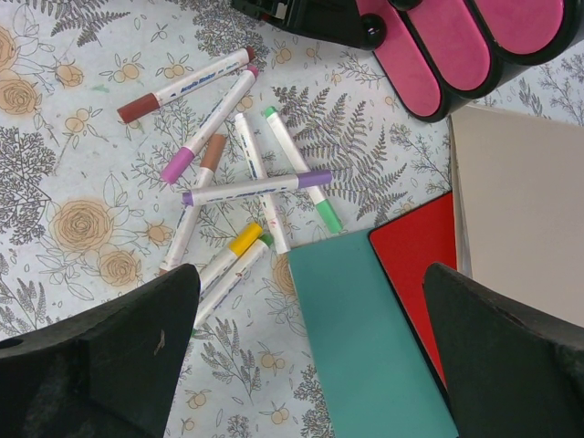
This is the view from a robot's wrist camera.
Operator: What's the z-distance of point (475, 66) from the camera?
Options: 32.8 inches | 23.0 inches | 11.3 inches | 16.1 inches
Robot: 11.3 inches
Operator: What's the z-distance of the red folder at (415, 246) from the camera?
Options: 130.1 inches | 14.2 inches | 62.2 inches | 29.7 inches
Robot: 14.2 inches
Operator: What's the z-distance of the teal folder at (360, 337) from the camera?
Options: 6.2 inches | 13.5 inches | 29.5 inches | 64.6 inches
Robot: 13.5 inches
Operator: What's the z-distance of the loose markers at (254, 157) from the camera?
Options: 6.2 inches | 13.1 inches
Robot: 13.1 inches
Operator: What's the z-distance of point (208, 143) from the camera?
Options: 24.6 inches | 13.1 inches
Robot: 13.1 inches
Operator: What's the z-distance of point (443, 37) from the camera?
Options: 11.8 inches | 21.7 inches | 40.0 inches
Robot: 11.8 inches
